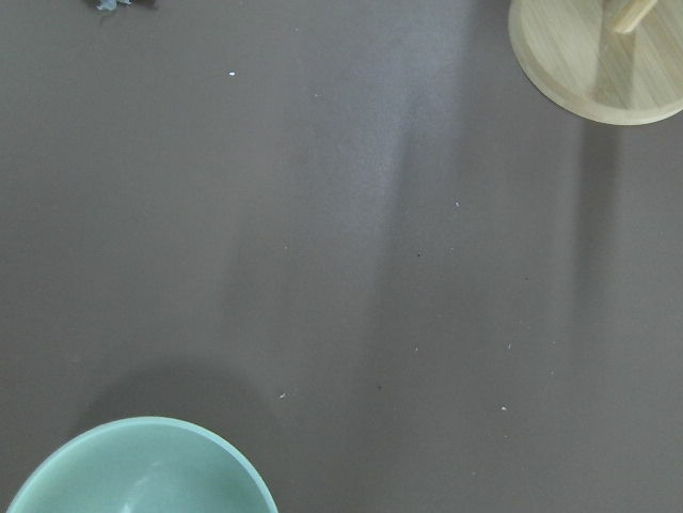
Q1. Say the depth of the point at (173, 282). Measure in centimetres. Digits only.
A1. 31.1

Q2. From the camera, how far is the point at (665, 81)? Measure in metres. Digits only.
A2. 0.342

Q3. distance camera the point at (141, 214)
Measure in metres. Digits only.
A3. 0.321

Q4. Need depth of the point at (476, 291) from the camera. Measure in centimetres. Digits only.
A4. 31.3

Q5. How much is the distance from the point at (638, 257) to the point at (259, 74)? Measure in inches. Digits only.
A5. 11.2

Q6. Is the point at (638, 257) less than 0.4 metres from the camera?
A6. yes

